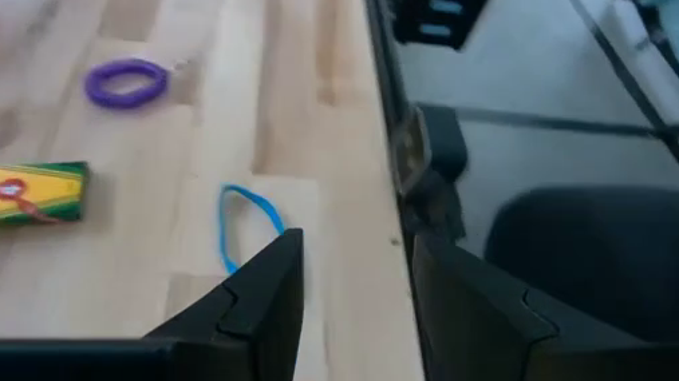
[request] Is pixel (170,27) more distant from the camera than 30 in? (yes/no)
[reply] No
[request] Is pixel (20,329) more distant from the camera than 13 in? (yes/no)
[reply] No
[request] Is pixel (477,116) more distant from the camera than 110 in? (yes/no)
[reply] No
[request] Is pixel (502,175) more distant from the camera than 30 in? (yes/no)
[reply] Yes
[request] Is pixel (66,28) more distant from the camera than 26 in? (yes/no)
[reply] No
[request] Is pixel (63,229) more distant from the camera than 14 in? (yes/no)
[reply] No
